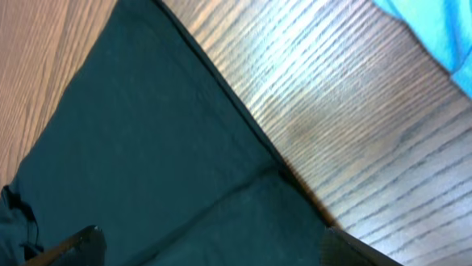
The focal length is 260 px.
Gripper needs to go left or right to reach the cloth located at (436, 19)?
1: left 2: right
2
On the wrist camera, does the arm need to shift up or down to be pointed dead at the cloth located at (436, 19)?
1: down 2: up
2
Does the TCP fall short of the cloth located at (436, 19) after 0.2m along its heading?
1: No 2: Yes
1
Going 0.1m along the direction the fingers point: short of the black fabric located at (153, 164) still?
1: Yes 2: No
1
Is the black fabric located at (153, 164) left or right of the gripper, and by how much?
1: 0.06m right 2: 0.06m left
2
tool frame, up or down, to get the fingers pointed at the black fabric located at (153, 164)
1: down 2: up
1
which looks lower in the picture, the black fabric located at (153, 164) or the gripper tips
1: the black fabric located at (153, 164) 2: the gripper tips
2
